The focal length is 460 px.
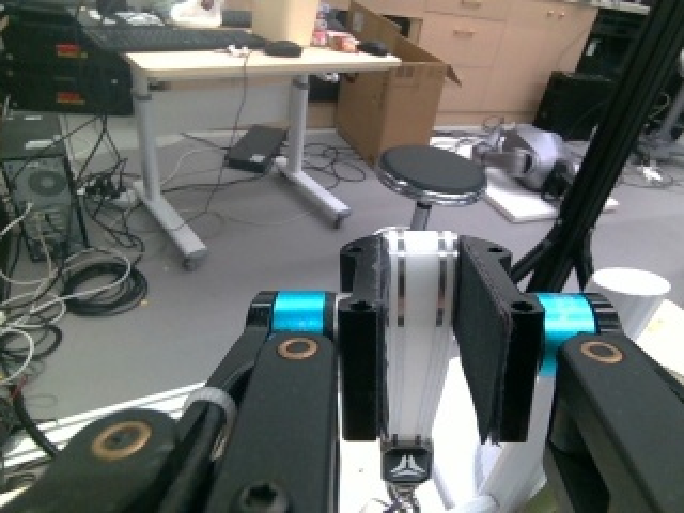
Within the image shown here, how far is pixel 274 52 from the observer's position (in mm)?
1280

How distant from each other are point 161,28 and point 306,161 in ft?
3.531

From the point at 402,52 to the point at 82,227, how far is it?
1.546 m

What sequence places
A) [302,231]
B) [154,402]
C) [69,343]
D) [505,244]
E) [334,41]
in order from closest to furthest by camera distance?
1. [154,402]
2. [69,343]
3. [334,41]
4. [302,231]
5. [505,244]

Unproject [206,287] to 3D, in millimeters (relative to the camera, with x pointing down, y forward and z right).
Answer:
(94, 1443, -410)

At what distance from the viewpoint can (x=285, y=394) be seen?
0.202ft

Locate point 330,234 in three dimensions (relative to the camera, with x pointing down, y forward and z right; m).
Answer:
(-0.085, 1.768, -0.041)

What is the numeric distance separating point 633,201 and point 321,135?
5.723ft

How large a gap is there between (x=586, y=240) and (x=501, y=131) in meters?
1.506

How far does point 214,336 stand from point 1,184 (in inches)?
33.85

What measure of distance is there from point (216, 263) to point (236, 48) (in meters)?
0.663

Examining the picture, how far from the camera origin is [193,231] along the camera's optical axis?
5.489 feet

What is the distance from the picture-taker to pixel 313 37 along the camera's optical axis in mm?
1439

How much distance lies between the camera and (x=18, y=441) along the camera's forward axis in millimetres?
986

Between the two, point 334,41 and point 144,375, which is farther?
point 334,41

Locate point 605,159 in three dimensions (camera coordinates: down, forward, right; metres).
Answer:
(-0.254, 1.157, 0.690)

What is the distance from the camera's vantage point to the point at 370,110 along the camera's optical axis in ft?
7.289

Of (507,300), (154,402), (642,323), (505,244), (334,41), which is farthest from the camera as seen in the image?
(505,244)

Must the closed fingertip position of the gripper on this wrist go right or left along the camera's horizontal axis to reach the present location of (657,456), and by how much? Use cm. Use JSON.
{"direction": "right", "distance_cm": 1.6}

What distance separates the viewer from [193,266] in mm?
1517

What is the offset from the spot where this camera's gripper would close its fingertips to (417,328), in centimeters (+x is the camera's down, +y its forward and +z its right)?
(0.9, -1.2, -0.2)

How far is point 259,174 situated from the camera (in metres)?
2.094

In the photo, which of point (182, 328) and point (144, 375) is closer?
point (144, 375)

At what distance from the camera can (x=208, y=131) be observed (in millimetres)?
2381

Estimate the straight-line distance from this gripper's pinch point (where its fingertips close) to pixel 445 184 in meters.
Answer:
1.128

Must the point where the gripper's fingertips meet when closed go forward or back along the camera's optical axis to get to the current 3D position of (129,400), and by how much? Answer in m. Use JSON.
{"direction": "forward", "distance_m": 0.991}

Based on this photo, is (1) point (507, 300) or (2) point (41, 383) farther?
(2) point (41, 383)
